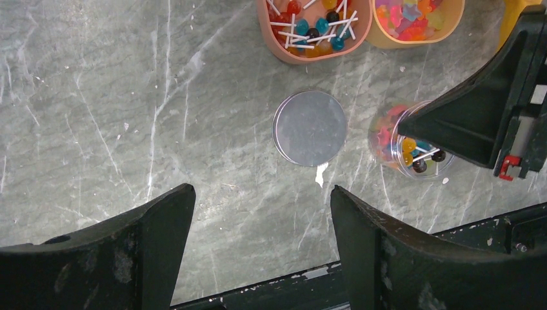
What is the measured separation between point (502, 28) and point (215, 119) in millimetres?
349

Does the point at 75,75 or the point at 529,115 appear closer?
the point at 529,115

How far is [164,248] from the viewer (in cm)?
10.9

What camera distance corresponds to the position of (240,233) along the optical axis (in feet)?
1.055

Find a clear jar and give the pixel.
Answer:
(395, 132)

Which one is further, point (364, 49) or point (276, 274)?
point (276, 274)

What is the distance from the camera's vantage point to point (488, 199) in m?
0.388

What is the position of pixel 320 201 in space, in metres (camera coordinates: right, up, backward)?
(0.058, -0.054, -0.335)

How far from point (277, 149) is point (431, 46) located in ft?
0.721

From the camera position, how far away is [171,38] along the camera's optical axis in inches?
10.57

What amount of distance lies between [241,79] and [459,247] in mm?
254

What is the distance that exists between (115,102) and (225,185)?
13.7 cm

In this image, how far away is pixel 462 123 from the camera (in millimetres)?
212

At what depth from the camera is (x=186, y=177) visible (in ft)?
0.975

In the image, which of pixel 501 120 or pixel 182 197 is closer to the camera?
pixel 182 197

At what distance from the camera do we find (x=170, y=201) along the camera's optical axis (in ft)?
0.376

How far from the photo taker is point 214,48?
0.912ft

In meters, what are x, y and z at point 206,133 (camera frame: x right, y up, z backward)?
(-0.069, 0.025, -0.293)
